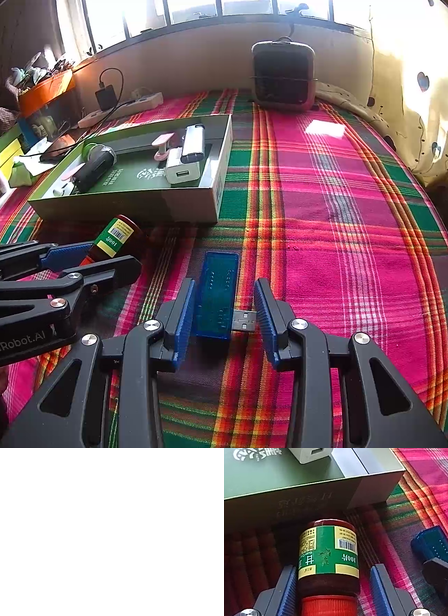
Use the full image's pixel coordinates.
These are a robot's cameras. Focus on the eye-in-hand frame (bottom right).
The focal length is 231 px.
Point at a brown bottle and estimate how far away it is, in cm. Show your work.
Location: (327, 567)
Opposite edges: (296, 576), (359, 576)
Size in the image = 359 - 296 = 63 px
Actual size ≈ 3.1 cm
Distance from the camera = focal length * actual size / size in the image = 231 * 3.1 / 63 = 11.4 cm
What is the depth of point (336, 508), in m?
0.156
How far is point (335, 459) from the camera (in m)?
0.193
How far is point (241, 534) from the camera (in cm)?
13.4
